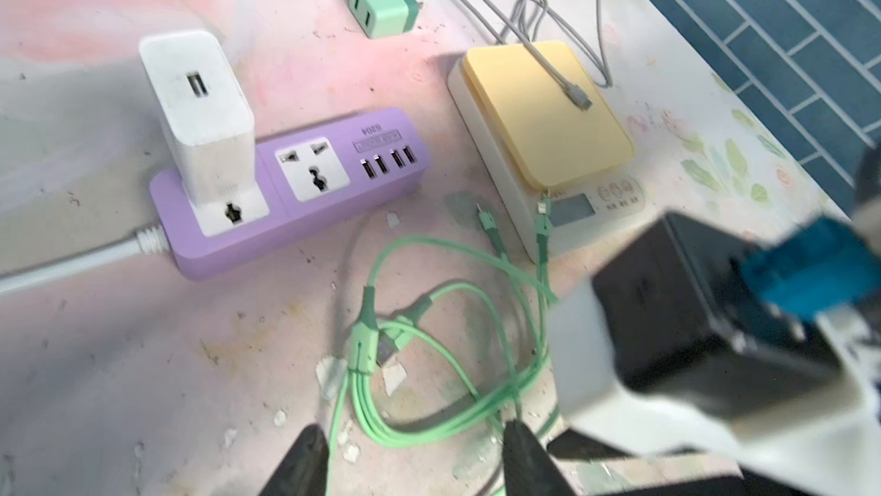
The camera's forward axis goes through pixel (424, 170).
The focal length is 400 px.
Camera-frame coordinates of the purple power strip (x right, y down, z forward), in centimetres?
(-3.2, -3.8, 25.6)
How would the fingertips need to move, in centimetres along the camera axes x right, y down, z forward, to reach the green adapter? Give x, y, z.
(-2.7, -20.0, 22.9)
